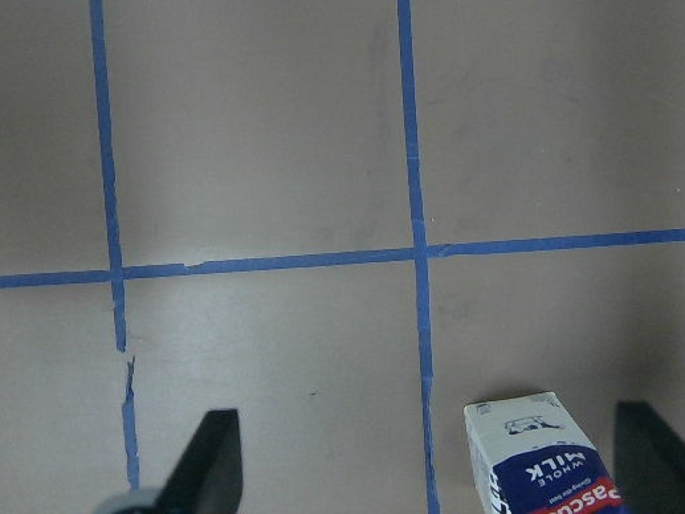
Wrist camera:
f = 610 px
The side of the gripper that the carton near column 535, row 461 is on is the right.
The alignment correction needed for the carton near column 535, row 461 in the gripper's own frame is 86 millimetres right and 127 millimetres down.
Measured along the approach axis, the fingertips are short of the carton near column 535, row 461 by 211 millimetres.
